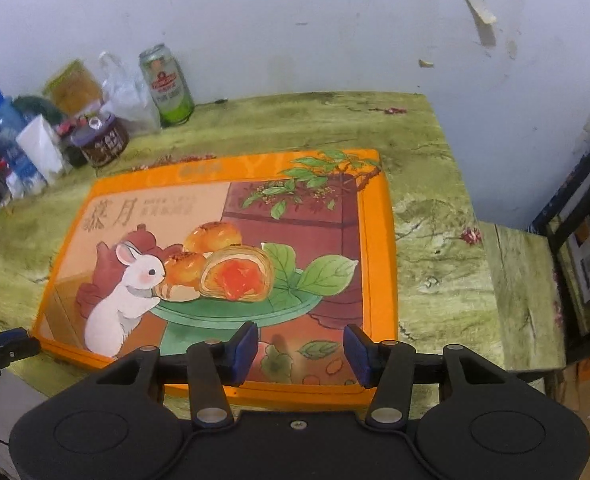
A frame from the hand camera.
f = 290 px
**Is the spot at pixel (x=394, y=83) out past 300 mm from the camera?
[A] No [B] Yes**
B

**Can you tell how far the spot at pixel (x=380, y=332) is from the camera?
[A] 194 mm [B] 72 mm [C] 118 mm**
A

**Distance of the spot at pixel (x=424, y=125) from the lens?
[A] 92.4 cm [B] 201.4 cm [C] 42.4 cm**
C

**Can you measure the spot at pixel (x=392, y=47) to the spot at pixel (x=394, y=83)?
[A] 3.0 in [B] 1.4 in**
A

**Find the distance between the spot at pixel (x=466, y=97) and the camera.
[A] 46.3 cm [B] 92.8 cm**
A

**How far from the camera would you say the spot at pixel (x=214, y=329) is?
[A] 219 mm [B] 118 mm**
A

